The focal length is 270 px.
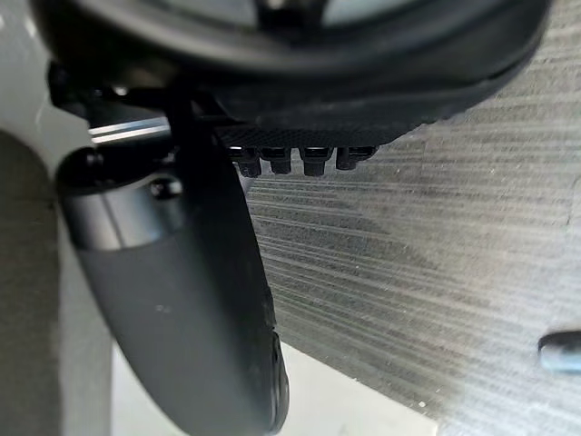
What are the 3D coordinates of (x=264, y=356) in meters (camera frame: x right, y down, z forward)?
(-0.007, 0.031, 0.064)

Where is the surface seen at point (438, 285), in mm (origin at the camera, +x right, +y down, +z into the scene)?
(299, 131, 565)

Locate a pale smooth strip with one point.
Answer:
(345, 404)

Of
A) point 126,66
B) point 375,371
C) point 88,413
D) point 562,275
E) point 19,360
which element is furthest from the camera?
point 375,371

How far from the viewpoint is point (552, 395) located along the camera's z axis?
17.90 inches

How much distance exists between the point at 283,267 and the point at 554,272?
1.953 ft

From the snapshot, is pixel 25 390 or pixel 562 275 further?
pixel 562 275

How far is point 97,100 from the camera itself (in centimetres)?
4.6

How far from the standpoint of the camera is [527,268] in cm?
47.8

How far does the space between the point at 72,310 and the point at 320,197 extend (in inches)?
24.31

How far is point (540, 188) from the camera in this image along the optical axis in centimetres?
46.6

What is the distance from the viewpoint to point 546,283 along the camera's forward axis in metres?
0.464

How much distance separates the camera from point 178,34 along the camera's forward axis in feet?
0.130

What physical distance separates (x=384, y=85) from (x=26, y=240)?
0.176 metres

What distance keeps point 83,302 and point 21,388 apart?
0.168 ft

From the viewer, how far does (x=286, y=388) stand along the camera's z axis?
0.087 meters

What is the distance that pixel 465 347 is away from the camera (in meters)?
0.537
